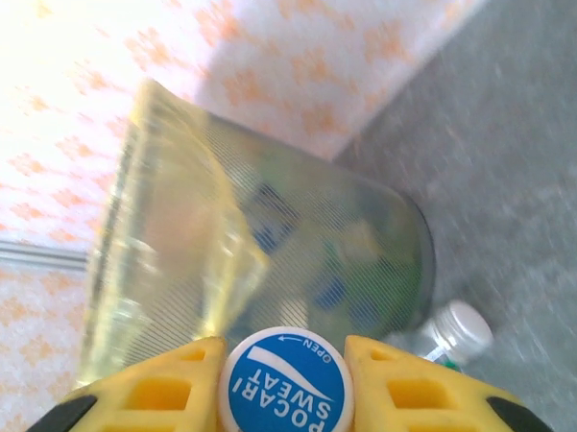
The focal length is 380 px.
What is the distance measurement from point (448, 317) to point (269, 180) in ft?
0.578

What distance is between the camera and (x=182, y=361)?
3.02 inches

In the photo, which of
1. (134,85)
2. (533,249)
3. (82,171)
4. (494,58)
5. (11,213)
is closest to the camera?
(533,249)

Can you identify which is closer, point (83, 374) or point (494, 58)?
point (83, 374)

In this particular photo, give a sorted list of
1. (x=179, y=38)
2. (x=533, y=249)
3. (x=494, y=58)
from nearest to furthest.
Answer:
(x=533, y=249) < (x=494, y=58) < (x=179, y=38)

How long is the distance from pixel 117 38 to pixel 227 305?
37.1 cm

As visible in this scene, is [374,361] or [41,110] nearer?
[374,361]

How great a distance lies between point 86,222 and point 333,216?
612 millimetres

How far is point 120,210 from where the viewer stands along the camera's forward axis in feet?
0.706

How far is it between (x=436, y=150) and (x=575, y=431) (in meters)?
0.262

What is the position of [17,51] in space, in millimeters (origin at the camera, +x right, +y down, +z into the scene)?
(-317, -193, 437)

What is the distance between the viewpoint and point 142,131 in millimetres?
231

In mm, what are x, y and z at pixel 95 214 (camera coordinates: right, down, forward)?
(-373, -3, 723)

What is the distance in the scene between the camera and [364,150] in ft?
1.661

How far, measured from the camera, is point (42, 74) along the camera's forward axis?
1.524 feet

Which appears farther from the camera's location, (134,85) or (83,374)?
(134,85)

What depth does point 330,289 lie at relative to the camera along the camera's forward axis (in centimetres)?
30.3

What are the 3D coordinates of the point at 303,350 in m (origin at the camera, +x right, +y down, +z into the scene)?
(0.003, 0.028, 0.079)

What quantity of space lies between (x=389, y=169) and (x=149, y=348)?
0.337 meters

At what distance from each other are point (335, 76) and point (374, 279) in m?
0.298

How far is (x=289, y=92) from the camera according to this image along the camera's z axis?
20.33 inches

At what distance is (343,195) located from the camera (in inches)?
13.20

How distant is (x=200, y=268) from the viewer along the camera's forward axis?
0.221 metres
